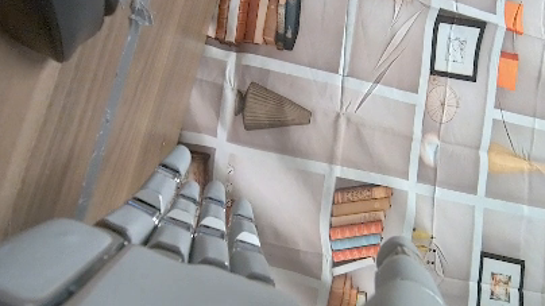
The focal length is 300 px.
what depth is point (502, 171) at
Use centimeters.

Relative to the camera, point (502, 171) sits at a depth of 60 cm.

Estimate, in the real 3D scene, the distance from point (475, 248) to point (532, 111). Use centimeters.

A straight line from point (475, 248) to point (532, 111) would be 27 cm long.

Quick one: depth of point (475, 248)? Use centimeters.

The estimated depth of point (475, 248) from the camera is 57 cm.

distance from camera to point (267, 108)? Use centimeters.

Point (267, 108) is at a depth of 54 cm.

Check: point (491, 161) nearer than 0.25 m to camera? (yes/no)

No

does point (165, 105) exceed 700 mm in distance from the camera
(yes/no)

No

